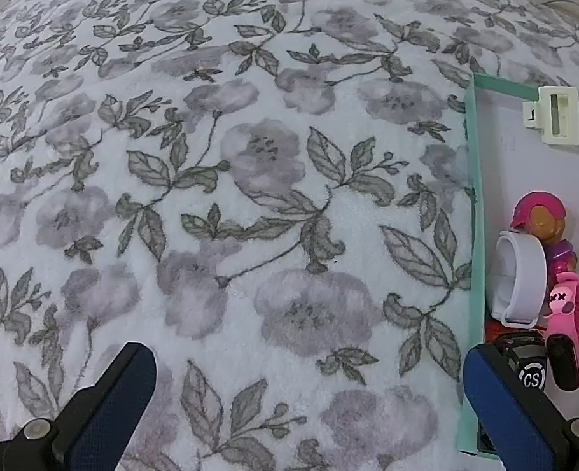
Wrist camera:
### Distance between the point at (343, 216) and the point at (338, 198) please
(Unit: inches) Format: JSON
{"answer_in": 0.6}

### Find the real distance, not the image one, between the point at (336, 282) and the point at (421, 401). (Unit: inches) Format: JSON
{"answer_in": 3.6}

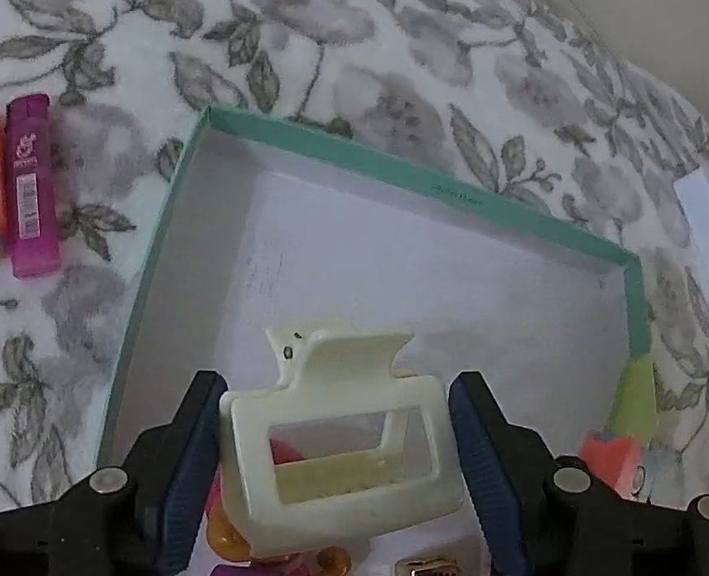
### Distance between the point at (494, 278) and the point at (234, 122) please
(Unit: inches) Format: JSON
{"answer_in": 5.4}

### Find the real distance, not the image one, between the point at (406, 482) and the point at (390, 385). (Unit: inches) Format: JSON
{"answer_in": 0.8}

